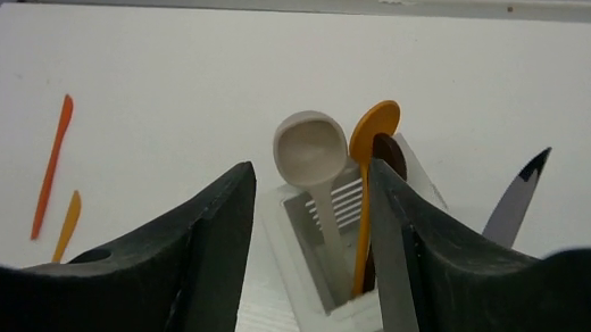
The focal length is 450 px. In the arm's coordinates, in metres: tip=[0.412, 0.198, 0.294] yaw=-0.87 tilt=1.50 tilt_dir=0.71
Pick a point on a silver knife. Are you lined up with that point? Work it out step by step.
Silver knife: at (507, 217)
Spot straight below the gripper: (386, 323)
Error right in the image ~ 0.075 m
Error up in the image ~ 0.011 m
Image right, in the arm's axes = (cos(yaw), sin(yaw)) = (cos(-0.87), sin(-0.87)) = (0.645, -0.764)
Image up, in the arm's axes = (-sin(yaw), cos(yaw)) = (0.764, 0.645)
Move = error right * image right + error up * image up = 0.075 * (0.645, -0.764) + 0.011 * (0.764, 0.645) = (0.057, -0.050) m
Target = tip + move = (0.412, 0.198) + (0.057, -0.050) = (0.469, 0.148) m
Distance to move = sqrt(0.057**2 + (-0.050)**2) = 0.076 m
Lined up (within 0.02 m)? 0.076 >= 0.02, so no
